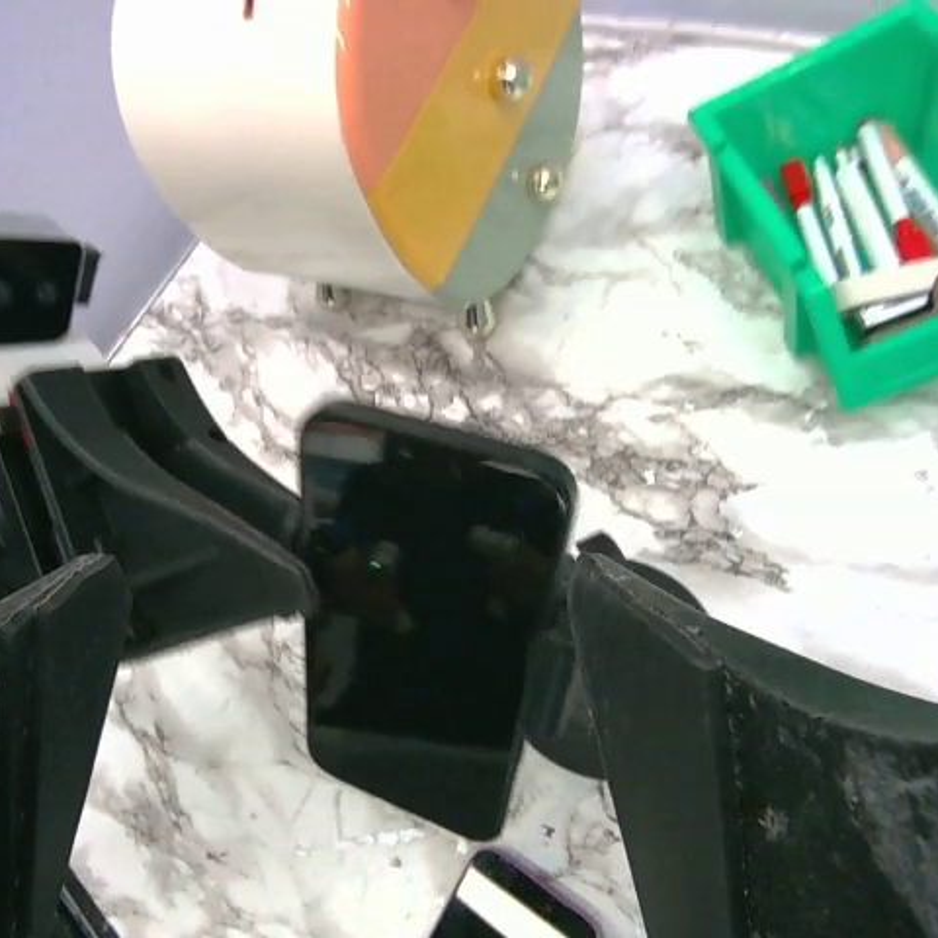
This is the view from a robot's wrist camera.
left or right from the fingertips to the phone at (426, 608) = right
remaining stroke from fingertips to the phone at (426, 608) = 21 mm
